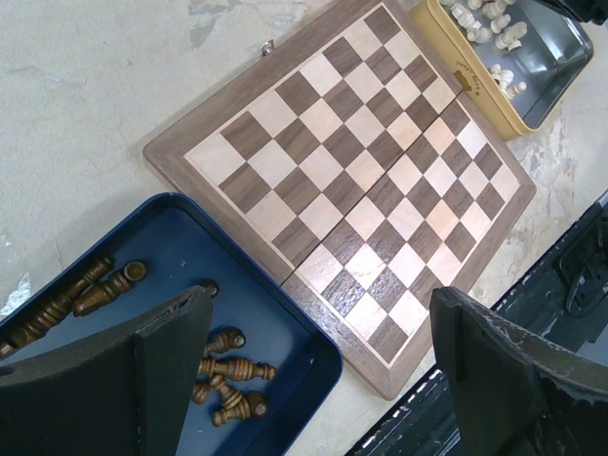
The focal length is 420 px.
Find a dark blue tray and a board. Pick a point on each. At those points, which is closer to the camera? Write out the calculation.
Dark blue tray: at (167, 235), depth ≈ 31.8 cm
Board: at (334, 157), depth ≈ 36.6 cm
Compare the depths: 31.8 < 36.6
Answer: dark blue tray
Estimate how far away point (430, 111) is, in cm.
41.9
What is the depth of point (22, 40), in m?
0.297
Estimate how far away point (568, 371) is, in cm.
7.5
